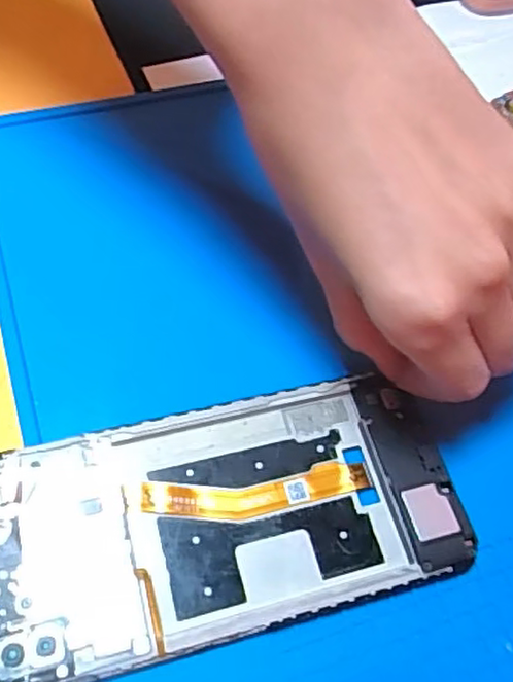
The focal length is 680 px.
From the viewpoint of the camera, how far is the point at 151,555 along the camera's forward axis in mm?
209

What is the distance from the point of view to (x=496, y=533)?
231 mm

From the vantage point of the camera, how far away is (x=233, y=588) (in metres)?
0.21

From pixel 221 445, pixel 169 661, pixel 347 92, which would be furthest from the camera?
pixel 221 445

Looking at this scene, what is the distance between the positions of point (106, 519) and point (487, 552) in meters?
0.12

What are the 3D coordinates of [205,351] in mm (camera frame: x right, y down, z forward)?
(-19, 4, 248)

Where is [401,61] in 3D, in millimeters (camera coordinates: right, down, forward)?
(36, -71, 170)

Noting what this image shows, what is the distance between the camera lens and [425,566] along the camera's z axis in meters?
0.21

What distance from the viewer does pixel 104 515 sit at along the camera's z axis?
0.21 m

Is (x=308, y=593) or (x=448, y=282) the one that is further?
(x=308, y=593)

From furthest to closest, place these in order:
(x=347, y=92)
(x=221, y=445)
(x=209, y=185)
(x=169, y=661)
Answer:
(x=209, y=185) > (x=221, y=445) > (x=169, y=661) > (x=347, y=92)

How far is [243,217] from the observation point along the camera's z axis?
0.28 metres

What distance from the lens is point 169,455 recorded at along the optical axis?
0.23 metres

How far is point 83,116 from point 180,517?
0.585ft

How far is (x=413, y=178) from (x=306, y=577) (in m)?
0.12

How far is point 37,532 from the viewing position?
206mm

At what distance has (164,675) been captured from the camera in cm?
20.0

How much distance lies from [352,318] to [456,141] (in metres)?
0.07

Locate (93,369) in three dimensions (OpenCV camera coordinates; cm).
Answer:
(-5.8, 1.0, 24.1)

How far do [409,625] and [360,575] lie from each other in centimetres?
2.1

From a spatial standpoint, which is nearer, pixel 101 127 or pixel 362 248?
pixel 362 248

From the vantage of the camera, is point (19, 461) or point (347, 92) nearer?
point (347, 92)

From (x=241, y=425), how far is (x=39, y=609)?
8.3 centimetres
